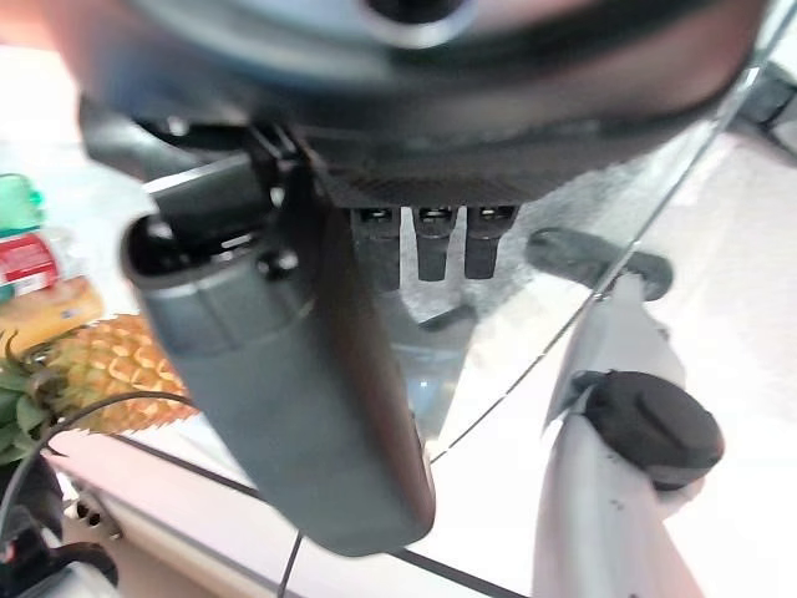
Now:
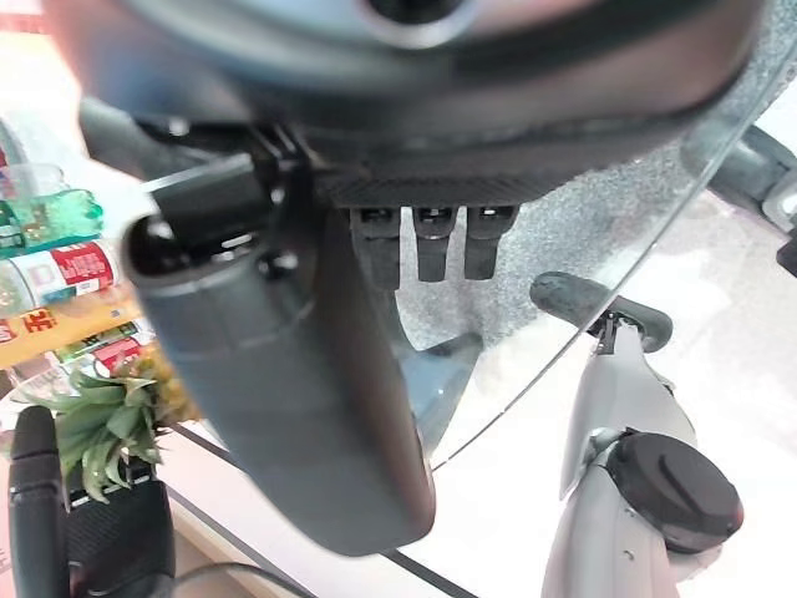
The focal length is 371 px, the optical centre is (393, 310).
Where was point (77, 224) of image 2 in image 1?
[13, 213]
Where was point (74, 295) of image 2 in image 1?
[13, 295]
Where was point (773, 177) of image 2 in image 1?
[774, 96]
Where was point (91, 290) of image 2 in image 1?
[34, 289]
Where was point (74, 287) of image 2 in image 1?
[12, 284]
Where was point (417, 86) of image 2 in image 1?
on the gripper
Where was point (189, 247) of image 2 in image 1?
on the gripper
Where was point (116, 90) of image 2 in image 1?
on the gripper
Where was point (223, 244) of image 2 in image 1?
on the gripper
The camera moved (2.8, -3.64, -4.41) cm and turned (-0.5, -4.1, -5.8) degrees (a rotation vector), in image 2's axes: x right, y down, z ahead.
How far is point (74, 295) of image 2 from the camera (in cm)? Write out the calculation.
In image 1: (13, 295)
Lens distortion: small
Without the rotation = (13, 295) rotated by (0.5, 4.1, 5.8) degrees = (67, 258)
Disparity in y = 258 - 295 = -37 px
Pixels from centre = 258 - 310 = -52 px
Depth = (focal length * move down - pixels from centre * move ahead) / disparity = (371 * (-3.64) - (-52) * (-4.41)) / (-37) = (-1350.44 - 229.32) / (-37) = -1579.76 / (-37) = 42.7 cm
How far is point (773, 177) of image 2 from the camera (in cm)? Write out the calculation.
In image 1: (774, 96)
Lens distortion: too large to triangulate
Depth by eye: about 35.9 cm
